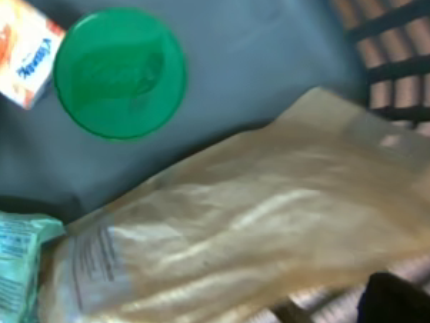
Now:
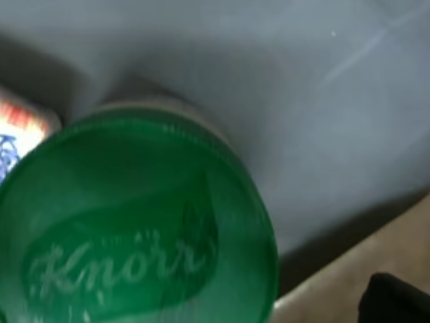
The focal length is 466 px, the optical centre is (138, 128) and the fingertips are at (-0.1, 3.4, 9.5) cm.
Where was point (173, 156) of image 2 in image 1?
[147, 26]
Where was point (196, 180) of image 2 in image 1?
[157, 39]
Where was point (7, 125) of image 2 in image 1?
[49, 32]
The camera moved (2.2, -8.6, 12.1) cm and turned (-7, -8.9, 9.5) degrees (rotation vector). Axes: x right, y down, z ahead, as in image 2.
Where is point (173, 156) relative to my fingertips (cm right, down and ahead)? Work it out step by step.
In image 1: (147, 26)
Lens distortion: small
Corrected for the turn = (147, 26) rotated by (7, 8.9, -9.5) degrees = (199, -43)
Disparity in y = -43 - 156 = -199 px
Pixels from centre = -43 - 128 = -171 px
Depth = (focal length * move down - pixels from centre * move ahead) / disparity = (466 * (-8.6) - (-171) * 12.1) / (-199) = (-4007.6 - (-2069.1)) / (-199) = -1938.5 / (-199) = 9.7 cm
Right of the camera = (x - centre x) * depth / focal length = (173 - 138) * 9.7 / 466 = 0.7 cm
Down from the camera = (y - centre y) * depth / focal length = (156 - 128) * 9.7 / 466 = 0.6 cm
From the fingertips = (right, down, depth) - fingertips = (0.7, 0.6, 9.7) - (-0.1, 3.4, 9.5) = (0.8, -2.8, 0.2) cm
If I closed now, would that point be between the fingertips? no
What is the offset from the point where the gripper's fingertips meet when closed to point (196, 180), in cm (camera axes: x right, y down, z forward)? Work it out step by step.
In image 1: (157, 39)
Lens distortion: small
Corrected for the turn = (157, 39) rotated by (7, 8.9, -9.5) degrees = (211, -32)
Disparity in y = -32 - 180 = -212 px
Pixels from centre = -32 - 128 = -160 px
Depth = (focal length * move down - pixels from centre * move ahead) / disparity = (466 * (-8.6) - (-160) * 12.1) / (-212) = (-4007.6 - (-1936)) / (-212) = -2071.6 / (-212) = 9.8 cm
Right of the camera = (x - centre x) * depth / focal length = (196 - 138) * 9.8 / 466 = 1.2 cm
Down from the camera = (y - centre y) * depth / focal length = (180 - 128) * 9.8 / 466 = 1.1 cm
From the fingertips = (right, down, depth) - fingertips = (1.2, 1.1, 9.8) - (-0.1, 3.4, 9.5) = (1.3, -2.3, 0.3) cm
If I closed now, would that point be between the fingertips? no
